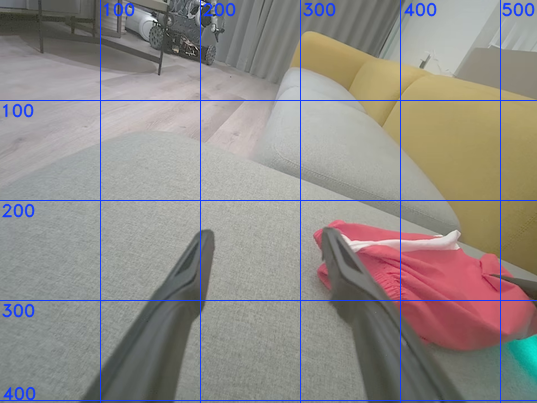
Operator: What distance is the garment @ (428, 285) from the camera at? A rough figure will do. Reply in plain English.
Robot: About 228mm from the camera.
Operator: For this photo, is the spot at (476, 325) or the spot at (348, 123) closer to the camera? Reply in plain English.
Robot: The spot at (476, 325) sits closer.
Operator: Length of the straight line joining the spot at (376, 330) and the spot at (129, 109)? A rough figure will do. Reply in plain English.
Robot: Just about 1551mm.
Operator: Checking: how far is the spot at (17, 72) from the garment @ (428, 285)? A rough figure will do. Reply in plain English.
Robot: Estimated: 1844mm.
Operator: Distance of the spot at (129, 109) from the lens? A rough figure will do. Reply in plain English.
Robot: Looks like 1353mm.
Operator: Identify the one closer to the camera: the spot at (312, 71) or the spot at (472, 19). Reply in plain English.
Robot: The spot at (472, 19) is nearer.
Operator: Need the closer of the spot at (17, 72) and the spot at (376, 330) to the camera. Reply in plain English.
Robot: The spot at (376, 330) is closer.
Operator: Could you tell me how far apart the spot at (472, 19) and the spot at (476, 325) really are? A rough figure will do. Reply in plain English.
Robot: Roughly 2120mm in a straight line.
